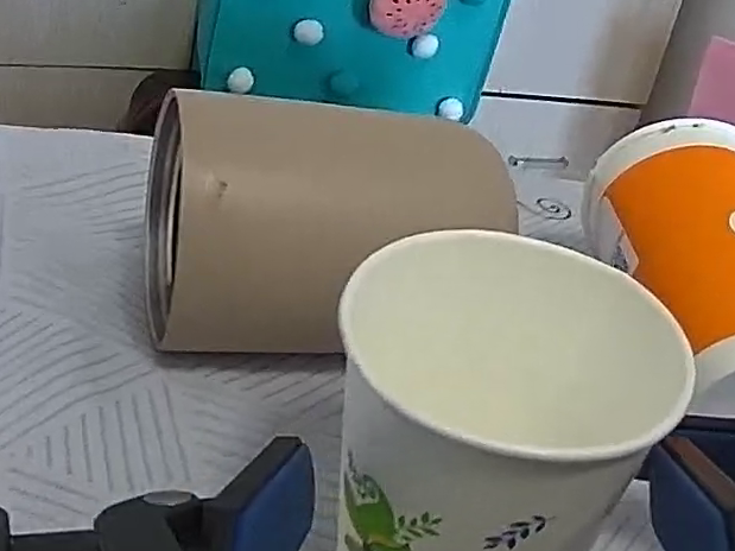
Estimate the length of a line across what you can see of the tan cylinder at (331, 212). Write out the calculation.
True size ~ 7.0 cm
Endpoints: (328, 351), (335, 105)
Apparent size = sqrt((335 - 328)**2 + (351 - 105)**2) = 246 px
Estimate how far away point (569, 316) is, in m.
0.18
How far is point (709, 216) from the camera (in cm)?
29.0
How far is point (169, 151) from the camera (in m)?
0.26
